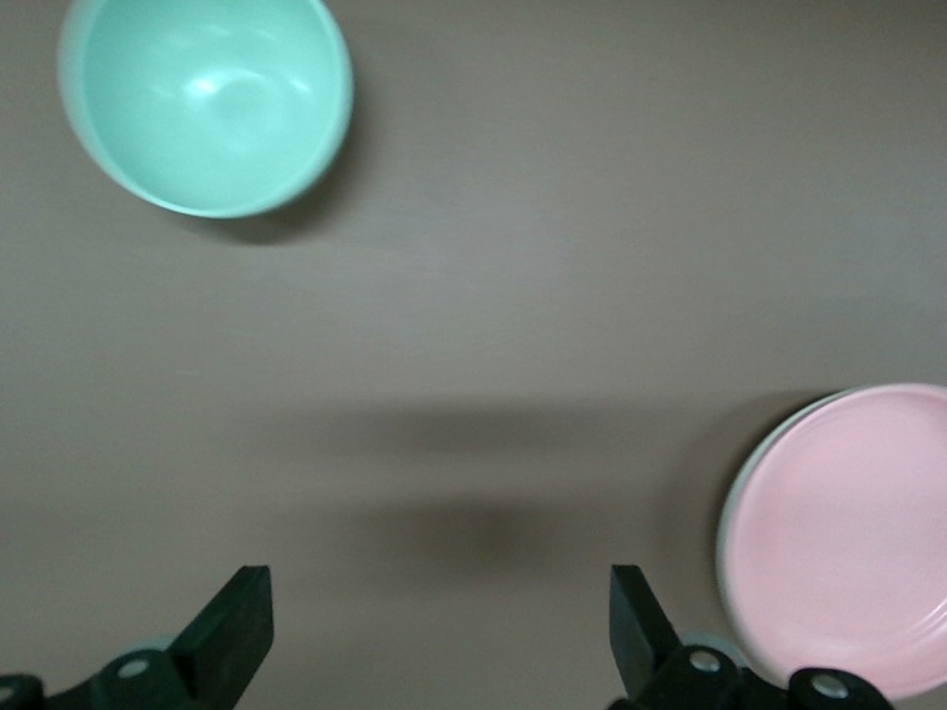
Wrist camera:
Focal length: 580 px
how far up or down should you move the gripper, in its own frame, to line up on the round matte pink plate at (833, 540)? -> 72 mm down
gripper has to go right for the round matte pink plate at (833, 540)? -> yes
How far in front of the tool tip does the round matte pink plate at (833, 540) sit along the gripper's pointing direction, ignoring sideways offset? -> 200 mm
